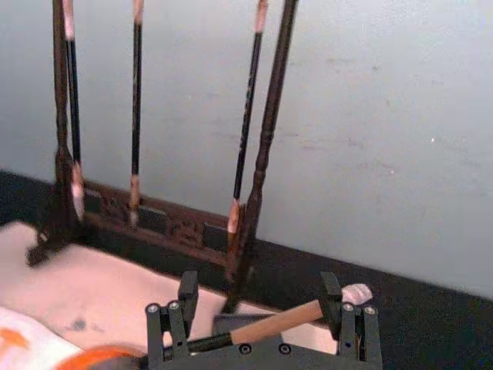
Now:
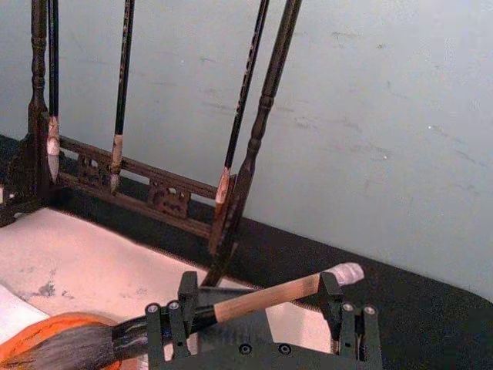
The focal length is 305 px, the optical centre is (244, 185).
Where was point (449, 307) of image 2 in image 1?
[474, 319]
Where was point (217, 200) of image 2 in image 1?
[229, 230]
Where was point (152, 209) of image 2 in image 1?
[170, 241]
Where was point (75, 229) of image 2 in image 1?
[101, 263]
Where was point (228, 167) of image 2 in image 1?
[237, 198]
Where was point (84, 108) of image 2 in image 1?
[103, 147]
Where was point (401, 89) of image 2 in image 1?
[400, 106]
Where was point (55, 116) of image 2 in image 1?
[78, 161]
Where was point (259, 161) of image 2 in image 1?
[267, 187]
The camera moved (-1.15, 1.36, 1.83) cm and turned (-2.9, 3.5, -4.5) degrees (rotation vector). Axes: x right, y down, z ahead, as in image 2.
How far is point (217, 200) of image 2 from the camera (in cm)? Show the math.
Same point in image 1: (229, 230)
Lens distortion: small
With the camera's turn undone = (229, 230) rotated by (2.9, -3.5, 4.5) degrees = (208, 212)
Shift in y = 212 - 200 = 12 px
Pixels from centre = 212 - 185 = 27 px
Depth = (focal length × move down - pixels from centre × move ahead) / shift = (305 × 1.36 - 27 × 1.83) / 12 = (414.8 - 49.41) / 12 = 365.39 / 12 = 30.4 cm
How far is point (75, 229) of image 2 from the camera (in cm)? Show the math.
Same point in image 1: (101, 263)
Lens distortion: small
With the camera's turn undone = (101, 263) rotated by (2.9, -3.5, 4.5) degrees = (74, 237)
Shift in y = 237 - 229 = 8 px, too small to triangulate
Depth ≈ 36.2 cm
